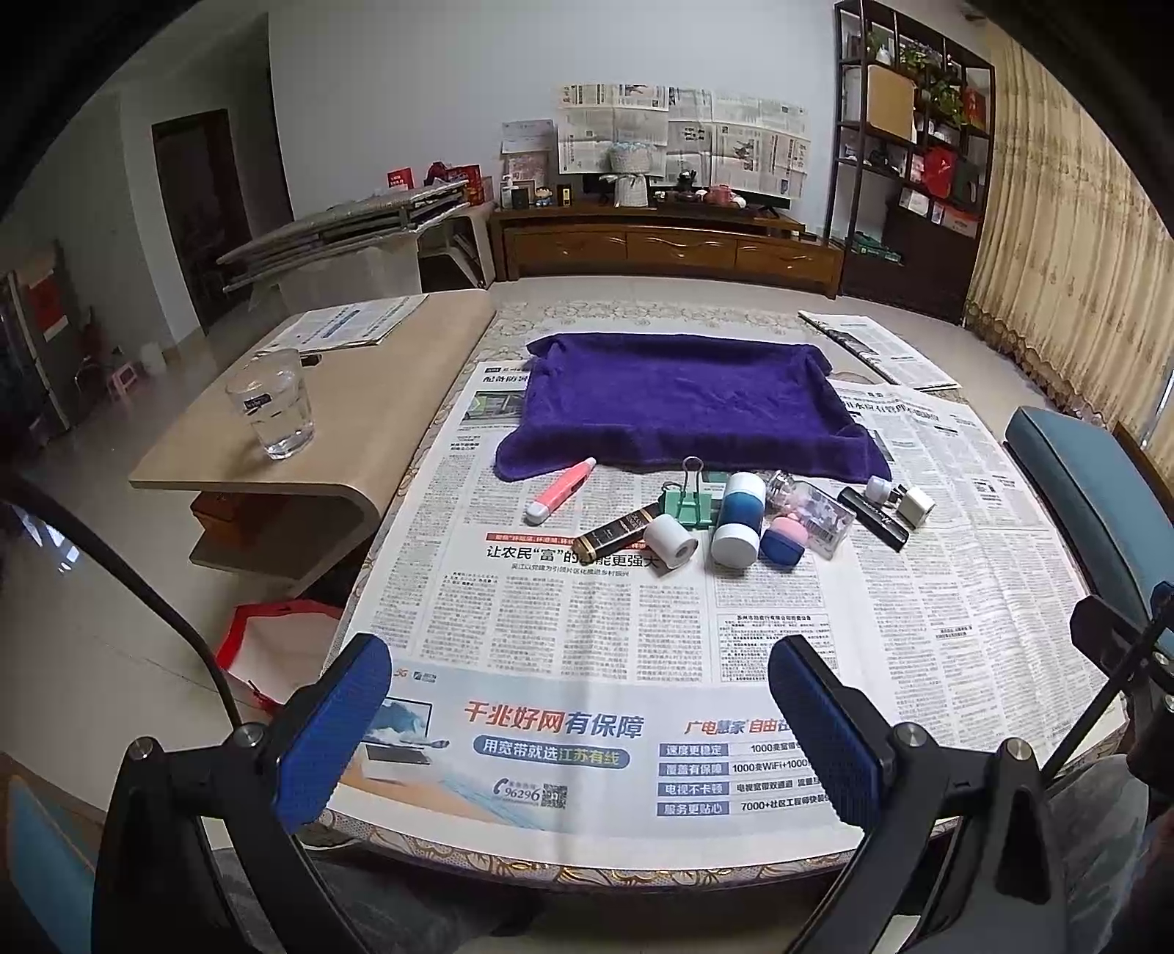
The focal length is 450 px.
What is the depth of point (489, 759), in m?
0.238
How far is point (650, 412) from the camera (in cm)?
46.9
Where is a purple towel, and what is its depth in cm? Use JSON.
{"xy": [613, 398], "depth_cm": 48.9}
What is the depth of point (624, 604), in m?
0.313
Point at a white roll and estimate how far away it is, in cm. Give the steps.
Pixel: (666, 538)
Edge pixels: (651, 522), (688, 559)
Size in the image = √((688 − 651)² + (559 − 522)²) = 52 px
Physical size ≈ 4.0 cm
Distance from the camera = focal length × physical size ÷ size in the image = 450 × 4.0 ÷ 52 = 34.6 cm
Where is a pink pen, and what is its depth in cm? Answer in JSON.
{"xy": [552, 498], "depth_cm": 37.4}
